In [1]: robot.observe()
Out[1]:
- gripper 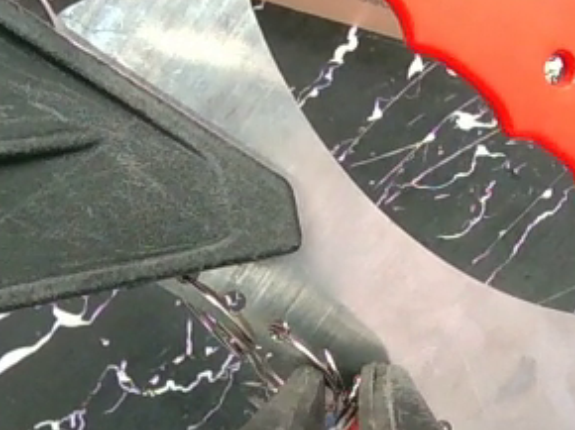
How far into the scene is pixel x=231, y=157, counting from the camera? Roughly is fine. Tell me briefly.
Close to 0.13 m.

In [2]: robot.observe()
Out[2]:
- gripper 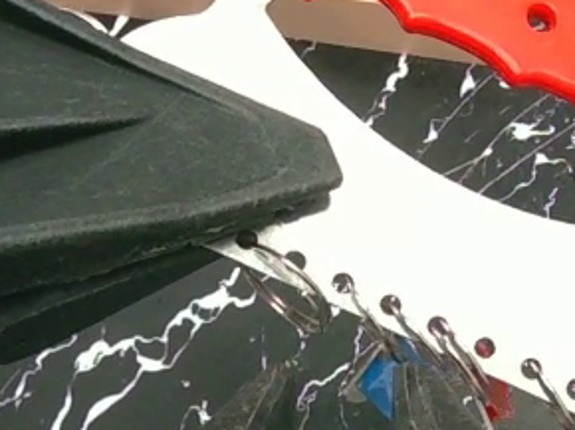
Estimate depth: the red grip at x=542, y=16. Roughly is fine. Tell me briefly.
0.16 m or so.

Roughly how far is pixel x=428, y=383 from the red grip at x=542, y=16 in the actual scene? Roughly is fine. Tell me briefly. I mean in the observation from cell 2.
About 0.08 m apart.

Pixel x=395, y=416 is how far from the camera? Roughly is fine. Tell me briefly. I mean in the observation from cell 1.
0.11 m, roughly.

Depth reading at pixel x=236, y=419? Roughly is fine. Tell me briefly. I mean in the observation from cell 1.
Somewhere near 0.36 m.

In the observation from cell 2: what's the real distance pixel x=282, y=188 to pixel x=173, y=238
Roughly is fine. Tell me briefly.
Just about 0.02 m.

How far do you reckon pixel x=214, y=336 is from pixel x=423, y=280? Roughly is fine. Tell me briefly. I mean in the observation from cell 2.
My estimate is 0.26 m.

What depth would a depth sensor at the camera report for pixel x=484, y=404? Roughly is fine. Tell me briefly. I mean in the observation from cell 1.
I'd say 0.14 m.

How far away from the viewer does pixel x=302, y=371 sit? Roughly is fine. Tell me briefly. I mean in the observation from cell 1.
0.14 m, roughly.

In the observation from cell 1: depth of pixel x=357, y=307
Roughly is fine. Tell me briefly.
0.14 m from the camera.

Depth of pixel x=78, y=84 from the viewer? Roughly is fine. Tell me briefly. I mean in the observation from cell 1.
It's about 0.13 m away.

